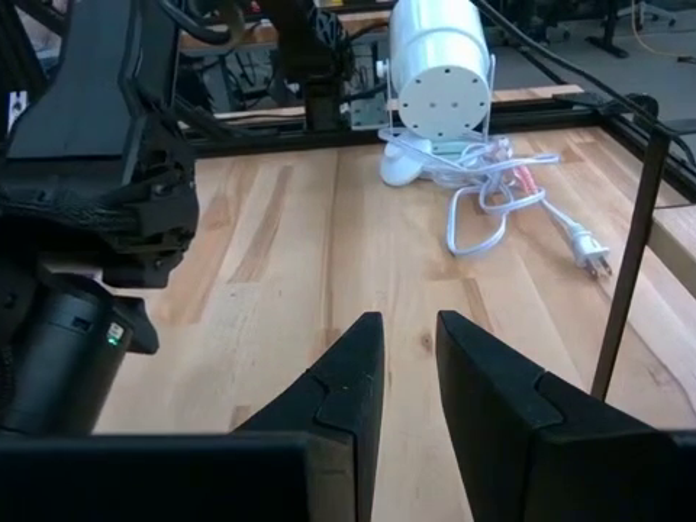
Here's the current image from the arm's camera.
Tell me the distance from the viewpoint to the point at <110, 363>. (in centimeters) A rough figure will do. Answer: 19 cm.
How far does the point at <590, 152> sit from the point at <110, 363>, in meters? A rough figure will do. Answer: 0.55 m.
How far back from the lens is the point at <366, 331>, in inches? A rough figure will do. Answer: 4 in.
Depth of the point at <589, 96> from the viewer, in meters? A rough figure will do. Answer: 0.64 m.
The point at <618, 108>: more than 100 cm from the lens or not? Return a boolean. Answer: False
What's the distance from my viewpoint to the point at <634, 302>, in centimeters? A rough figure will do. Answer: 34 cm.
